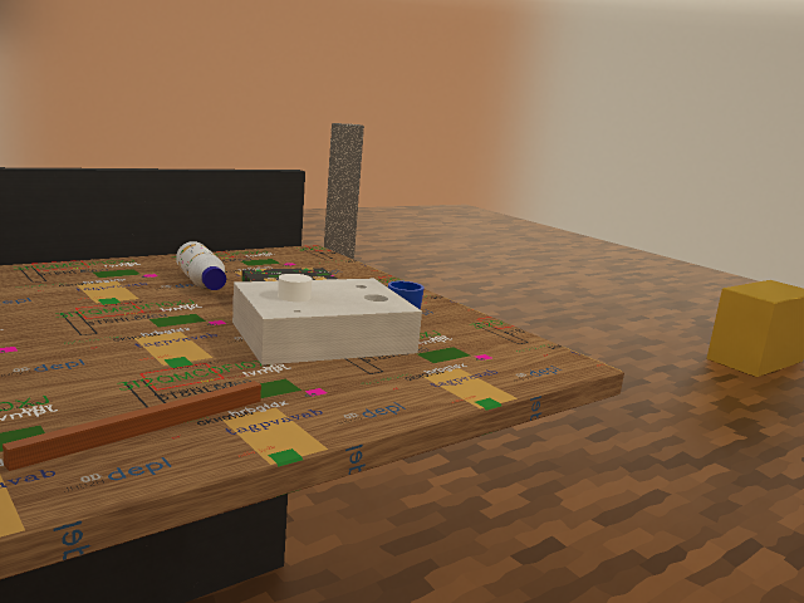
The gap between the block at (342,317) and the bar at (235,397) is 8.2 cm.
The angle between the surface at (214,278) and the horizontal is 89°.
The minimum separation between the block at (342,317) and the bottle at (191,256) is 10.8 cm.
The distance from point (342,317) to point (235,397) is 17.0 cm.
